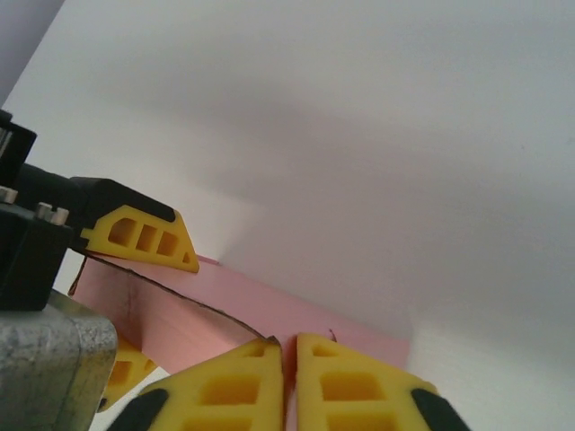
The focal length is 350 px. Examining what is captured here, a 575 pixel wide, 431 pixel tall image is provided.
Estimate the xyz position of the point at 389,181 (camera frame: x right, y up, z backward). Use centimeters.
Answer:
(6.6, 2.2, -23.0)

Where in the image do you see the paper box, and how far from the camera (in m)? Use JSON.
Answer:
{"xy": [225, 304], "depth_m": 0.128}

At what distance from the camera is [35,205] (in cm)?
10.8

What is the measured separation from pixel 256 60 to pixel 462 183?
21.8cm

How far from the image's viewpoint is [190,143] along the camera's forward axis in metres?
0.331

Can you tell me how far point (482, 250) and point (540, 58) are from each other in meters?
0.125

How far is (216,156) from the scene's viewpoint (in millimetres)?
310

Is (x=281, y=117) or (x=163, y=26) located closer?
(x=281, y=117)

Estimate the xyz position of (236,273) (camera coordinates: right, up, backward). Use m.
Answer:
(-0.038, -0.042, -0.255)

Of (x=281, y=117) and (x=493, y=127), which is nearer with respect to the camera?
(x=493, y=127)

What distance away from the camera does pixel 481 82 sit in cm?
22.3

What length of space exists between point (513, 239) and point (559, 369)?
2.55 inches

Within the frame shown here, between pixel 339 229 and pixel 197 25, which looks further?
pixel 197 25

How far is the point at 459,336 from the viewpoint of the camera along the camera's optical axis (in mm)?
185

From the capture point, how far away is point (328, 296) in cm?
22.3

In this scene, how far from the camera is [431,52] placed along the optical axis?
246mm

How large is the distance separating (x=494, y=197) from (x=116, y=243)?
0.196m

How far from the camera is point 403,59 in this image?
0.836 feet
